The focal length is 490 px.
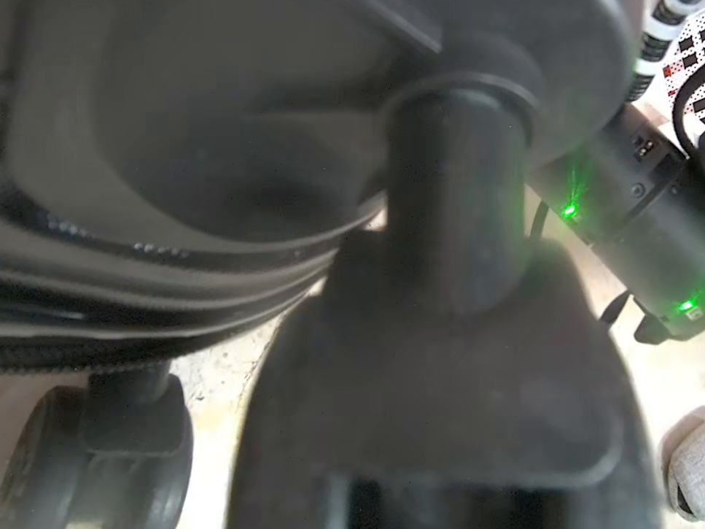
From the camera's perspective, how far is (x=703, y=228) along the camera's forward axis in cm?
16.3

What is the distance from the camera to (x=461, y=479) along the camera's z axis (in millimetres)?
52

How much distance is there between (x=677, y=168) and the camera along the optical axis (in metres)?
0.169

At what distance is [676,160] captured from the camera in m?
0.171

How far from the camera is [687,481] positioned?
0.412 m

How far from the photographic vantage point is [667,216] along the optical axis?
16.8 cm

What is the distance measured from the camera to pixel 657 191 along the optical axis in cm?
16.9

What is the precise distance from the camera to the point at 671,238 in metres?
0.169
